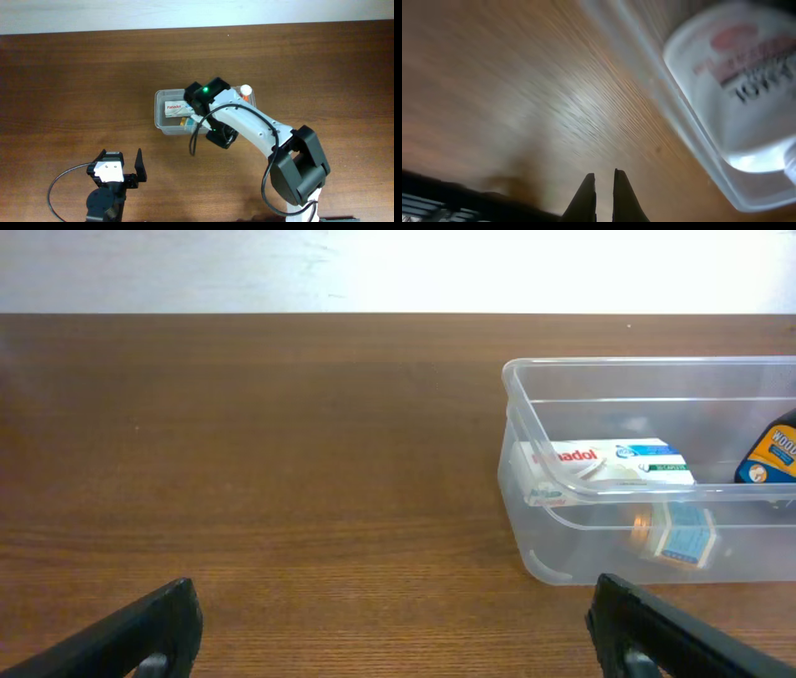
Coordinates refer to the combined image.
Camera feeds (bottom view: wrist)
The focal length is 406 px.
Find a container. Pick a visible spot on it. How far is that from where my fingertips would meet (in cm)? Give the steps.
Where the fingertips would meet: pixel (396, 597), depth ≈ 9.5 cm
Container: pixel (513, 417), depth ≈ 26.0 cm
Forward = object depth − fingertip depth = 26.0 − 9.5 = 16.5 cm
Right of the fingertips ≈ 7.4 cm
Down from the fingertips ≈ -5.8 cm
Total distance = √(forward² + right² + down²) = √(16.5² + 7.4² + (-5.8)²) = 19.0 cm
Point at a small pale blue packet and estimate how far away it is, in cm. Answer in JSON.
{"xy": [683, 535], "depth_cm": 22.8}
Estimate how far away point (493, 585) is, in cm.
26.2
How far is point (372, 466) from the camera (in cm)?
34.3
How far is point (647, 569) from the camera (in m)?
0.251
